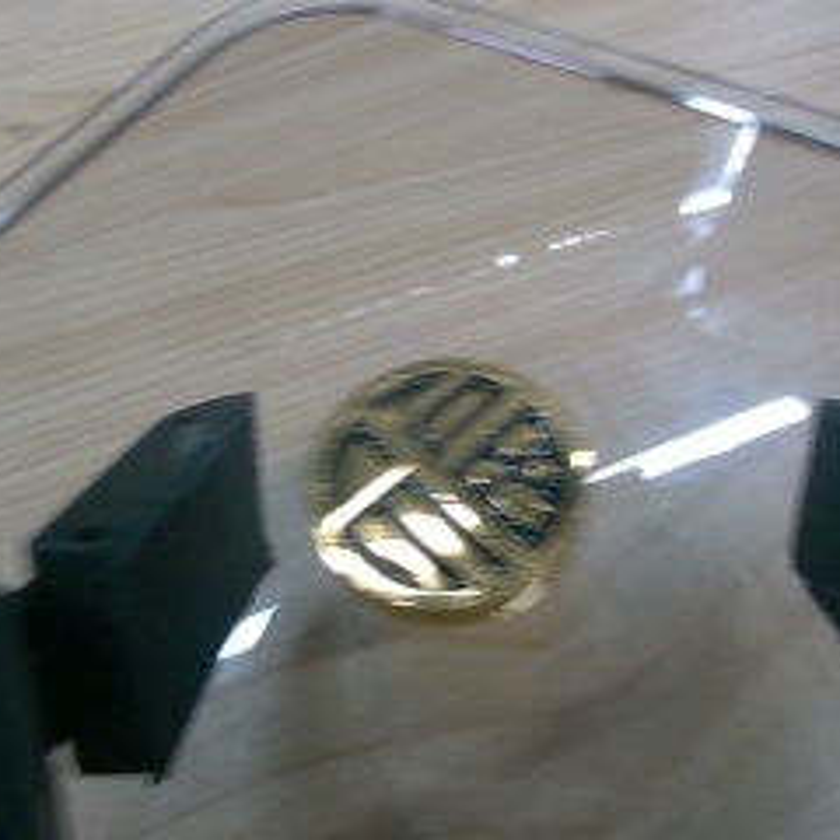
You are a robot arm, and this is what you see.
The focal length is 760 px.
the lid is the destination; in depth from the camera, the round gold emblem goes farther
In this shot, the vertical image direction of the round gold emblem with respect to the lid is down.
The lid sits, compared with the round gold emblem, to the right in the photo.
